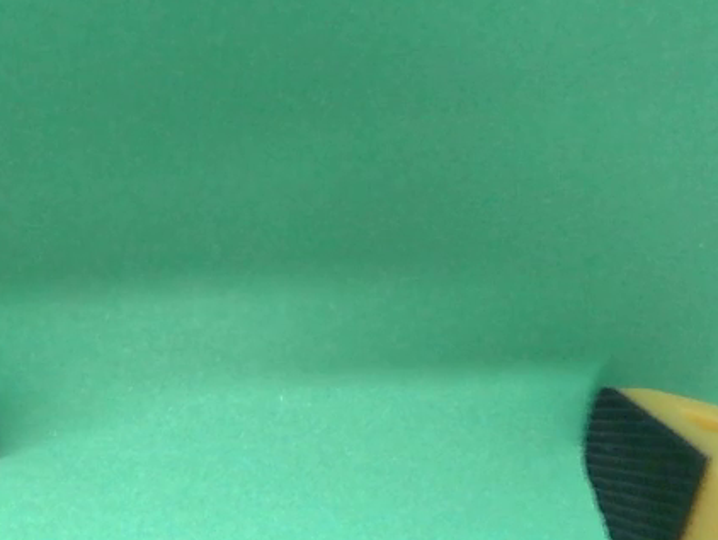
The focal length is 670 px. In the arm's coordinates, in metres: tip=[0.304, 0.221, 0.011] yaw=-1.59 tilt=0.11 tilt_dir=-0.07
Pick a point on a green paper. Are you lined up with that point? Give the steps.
Green paper: at (284, 70)
Going straight down, the gripper lands at: (286, 422)
Offset right in the image ~ 0.001 m
Offset up in the image ~ 0.050 m
Image right, in the arm's axes = (cos(yaw), sin(yaw)) = (cos(-1.59), sin(-1.59)) = (-0.019, -1.000)
Image up, in the arm's axes = (-sin(yaw), cos(yaw)) = (1.000, -0.019)
Move = offset right * image right + offset up * image up = 0.001 * (-0.019, -1.000) + 0.050 * (1.000, -0.019) = (0.050, -0.002) m
Goal = tip + move = (0.304, 0.221) + (0.050, -0.002) = (0.354, 0.219) m
Distance to move = sqrt(0.050**2 + (-0.002)**2) = 0.050 m
Lined up (within 0.02 m)? 0.050 >= 0.02, so no
